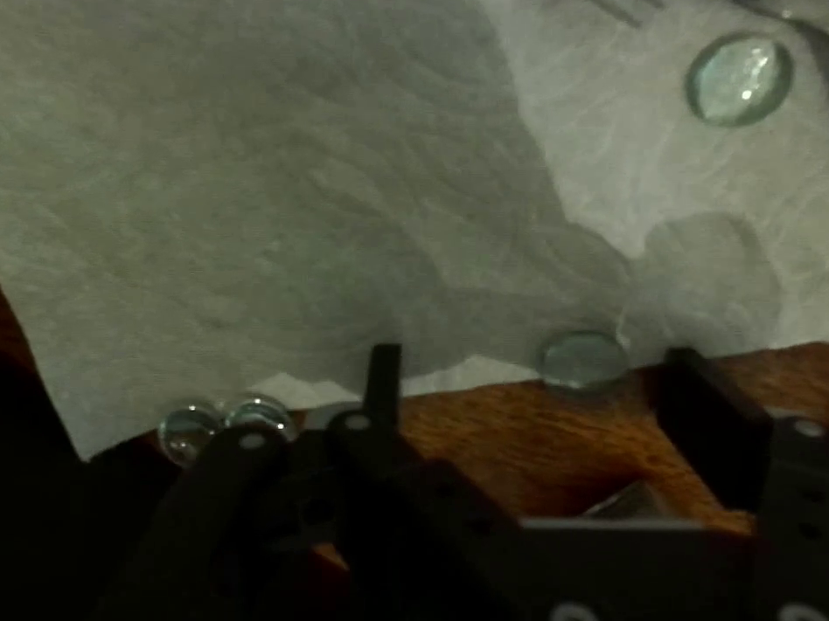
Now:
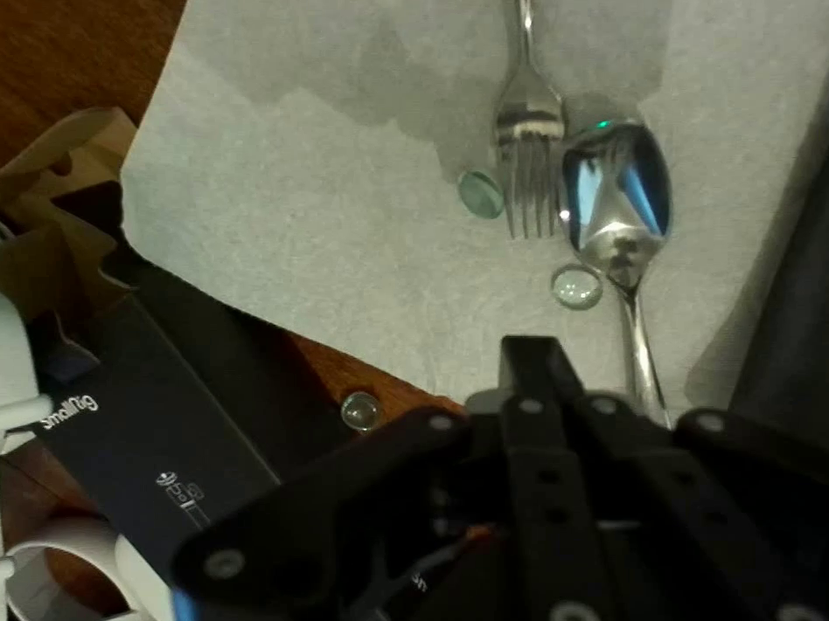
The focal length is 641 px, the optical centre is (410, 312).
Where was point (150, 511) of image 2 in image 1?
out of view
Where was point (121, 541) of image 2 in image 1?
out of view
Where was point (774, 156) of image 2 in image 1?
out of view
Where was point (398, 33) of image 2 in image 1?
out of view
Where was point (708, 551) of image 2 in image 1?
on the gripper
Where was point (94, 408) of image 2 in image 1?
out of view
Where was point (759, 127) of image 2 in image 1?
out of view
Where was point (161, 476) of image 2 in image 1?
out of view
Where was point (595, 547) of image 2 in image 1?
on the gripper
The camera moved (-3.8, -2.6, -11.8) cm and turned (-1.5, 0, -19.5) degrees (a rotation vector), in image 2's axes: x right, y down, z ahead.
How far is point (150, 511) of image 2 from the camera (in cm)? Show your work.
Match in image 1: out of view, so can't triangulate
Depth ≈ 25.5 cm
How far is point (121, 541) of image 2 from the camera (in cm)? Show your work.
Match in image 1: out of view, so can't triangulate
Depth ≈ 32.0 cm
